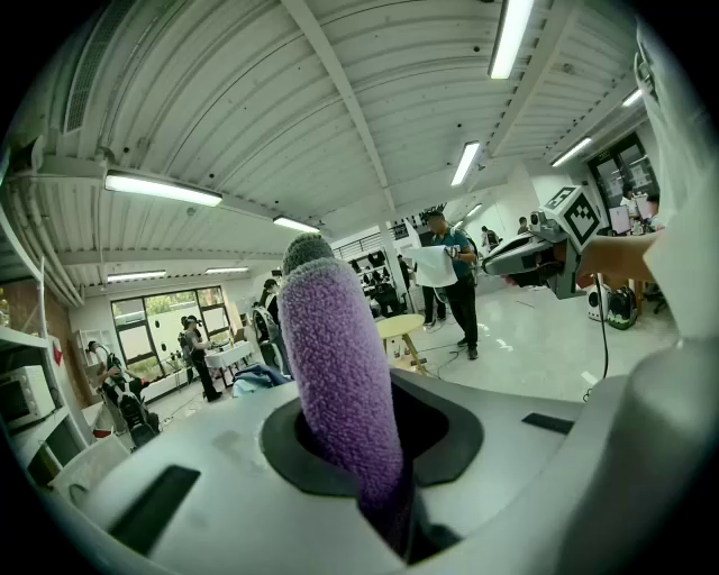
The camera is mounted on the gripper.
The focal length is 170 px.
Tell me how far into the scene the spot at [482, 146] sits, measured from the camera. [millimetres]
2055 mm
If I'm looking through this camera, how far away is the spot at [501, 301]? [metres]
2.910 m
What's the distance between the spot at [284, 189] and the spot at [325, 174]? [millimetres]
637 mm
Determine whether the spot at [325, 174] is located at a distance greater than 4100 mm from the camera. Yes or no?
No
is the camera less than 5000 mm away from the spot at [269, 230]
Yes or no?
Yes
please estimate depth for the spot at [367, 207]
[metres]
3.742 m
